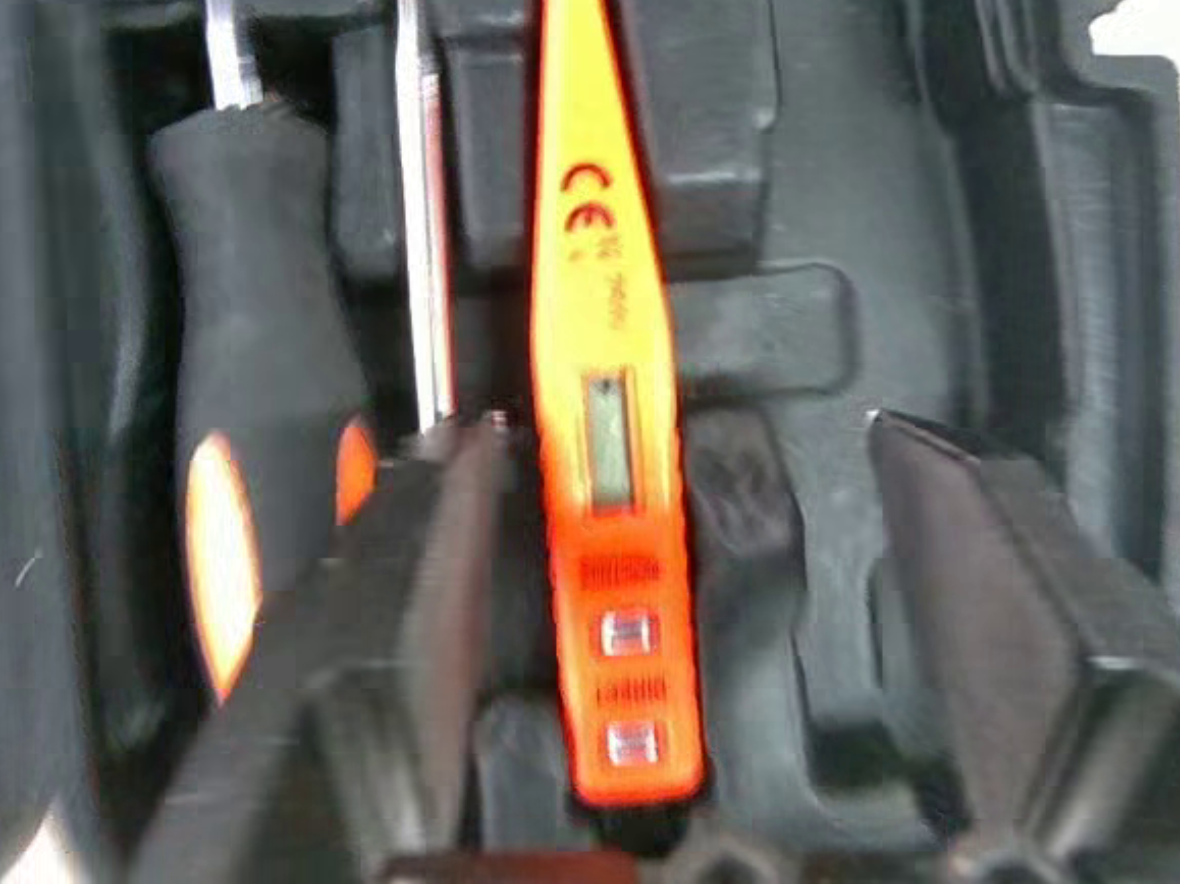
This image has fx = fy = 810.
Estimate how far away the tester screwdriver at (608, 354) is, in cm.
10.3
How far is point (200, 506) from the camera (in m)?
0.094
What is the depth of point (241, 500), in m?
0.093
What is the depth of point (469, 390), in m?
0.111
